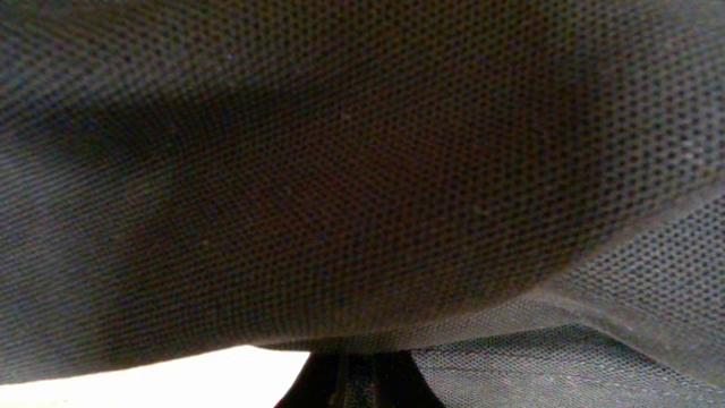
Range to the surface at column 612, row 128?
4.7 centimeters
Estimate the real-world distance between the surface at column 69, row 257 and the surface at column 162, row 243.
1.9 centimeters
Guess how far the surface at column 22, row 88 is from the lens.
6.0 centimeters
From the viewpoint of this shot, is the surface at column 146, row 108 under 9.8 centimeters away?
Yes
